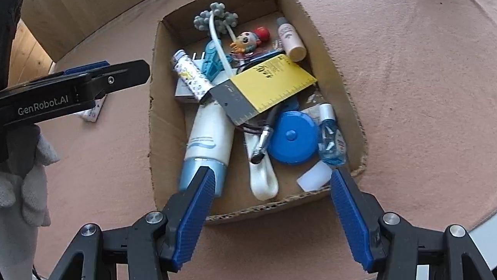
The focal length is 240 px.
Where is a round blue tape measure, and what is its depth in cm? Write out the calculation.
Location: (293, 144)
Opposite edges: (287, 163), (303, 113)
Apparent size = √((303 - 287)² + (163 - 113)²) = 52 px
Physical size ≈ 4.8 cm
Depth = focal length × physical size / apparent size = 240 × 4.8 / 52 = 22.2 cm
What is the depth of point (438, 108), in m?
0.210
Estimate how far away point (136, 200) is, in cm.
23.9
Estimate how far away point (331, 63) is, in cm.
19.0
